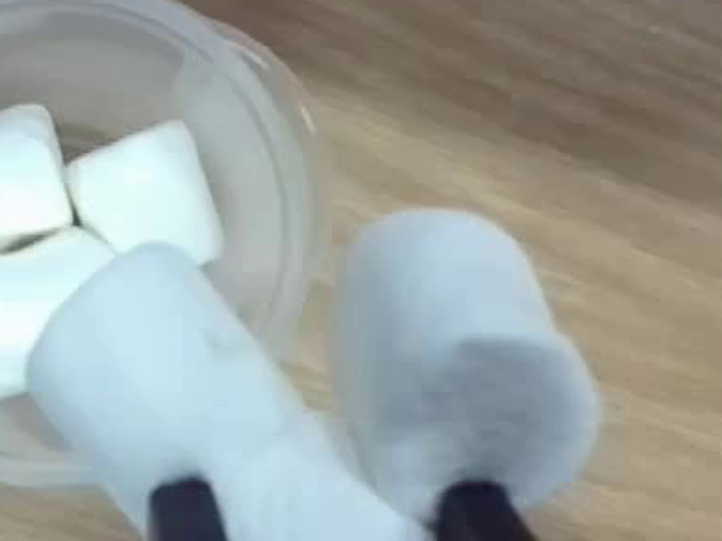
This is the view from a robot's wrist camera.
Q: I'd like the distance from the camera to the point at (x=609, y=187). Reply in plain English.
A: 0.321 m, roughly.
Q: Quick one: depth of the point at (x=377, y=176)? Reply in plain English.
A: The point at (x=377, y=176) sits about 0.312 m away.
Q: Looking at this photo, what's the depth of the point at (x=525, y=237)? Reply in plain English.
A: I'd estimate 0.318 m.
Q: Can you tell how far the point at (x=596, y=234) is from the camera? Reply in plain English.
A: Its depth is about 0.321 m.
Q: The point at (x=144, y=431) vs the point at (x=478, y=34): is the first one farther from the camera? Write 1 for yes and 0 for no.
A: 0
